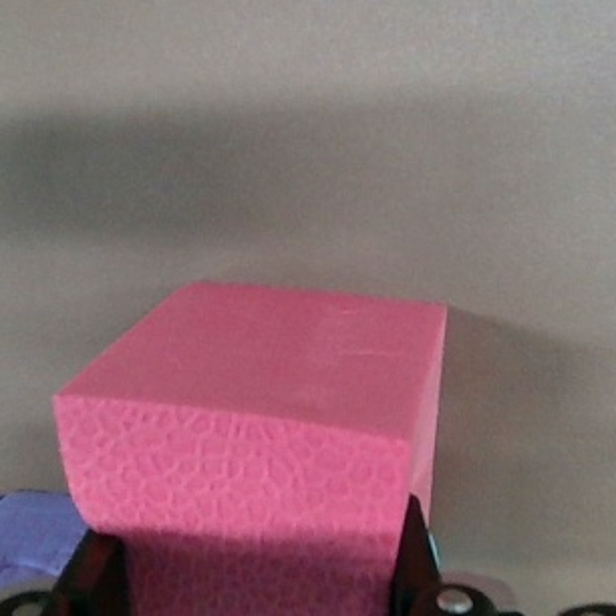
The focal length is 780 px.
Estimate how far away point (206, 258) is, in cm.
17.9
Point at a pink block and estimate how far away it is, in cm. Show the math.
Location: (248, 435)
Endpoints: (71, 486), (402, 516)
Apparent size = sqrt((402 - 71)**2 + (516 - 486)**2) = 332 px
True size ~ 5.5 cm
Distance = focal length * true size / apparent size = 780 * 5.5 / 332 = 12.9 cm
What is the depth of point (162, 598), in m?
0.134
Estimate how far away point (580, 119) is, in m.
0.152
